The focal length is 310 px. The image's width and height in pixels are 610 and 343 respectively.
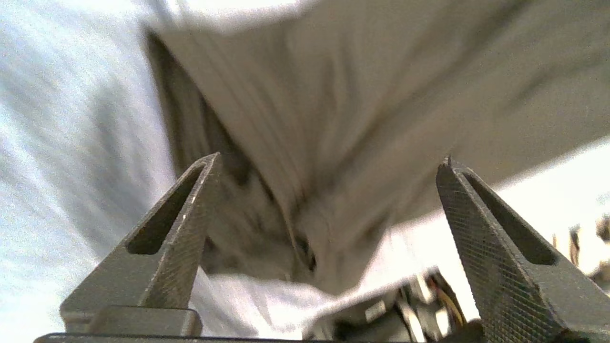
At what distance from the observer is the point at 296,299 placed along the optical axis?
7.97 inches

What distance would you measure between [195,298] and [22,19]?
0.163m

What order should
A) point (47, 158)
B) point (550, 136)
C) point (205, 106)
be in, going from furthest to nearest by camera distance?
point (550, 136), point (205, 106), point (47, 158)

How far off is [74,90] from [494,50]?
0.285m

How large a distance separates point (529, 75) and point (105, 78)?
0.304 m

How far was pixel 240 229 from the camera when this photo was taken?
17.8 cm

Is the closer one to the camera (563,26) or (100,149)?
(100,149)

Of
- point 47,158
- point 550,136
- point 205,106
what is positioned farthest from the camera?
point 550,136

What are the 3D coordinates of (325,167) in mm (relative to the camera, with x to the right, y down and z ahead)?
(13, -6, 197)

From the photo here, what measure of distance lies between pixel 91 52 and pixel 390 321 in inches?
23.44

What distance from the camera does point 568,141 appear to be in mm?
253

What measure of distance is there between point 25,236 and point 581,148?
15.05 inches

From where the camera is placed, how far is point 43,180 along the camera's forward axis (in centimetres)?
12.0

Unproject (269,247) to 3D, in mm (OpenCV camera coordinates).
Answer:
(-22, 43, 188)

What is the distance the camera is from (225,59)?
18.1 cm

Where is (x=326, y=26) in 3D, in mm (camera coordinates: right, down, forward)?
(14, -98, 202)

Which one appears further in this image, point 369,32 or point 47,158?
point 369,32

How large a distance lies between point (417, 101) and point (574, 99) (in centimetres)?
15.4

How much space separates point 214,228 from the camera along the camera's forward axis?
171mm

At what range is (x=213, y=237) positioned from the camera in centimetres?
17.2

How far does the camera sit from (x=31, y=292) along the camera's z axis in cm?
14.9

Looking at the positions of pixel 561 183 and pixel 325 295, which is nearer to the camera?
pixel 325 295

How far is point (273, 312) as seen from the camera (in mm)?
197
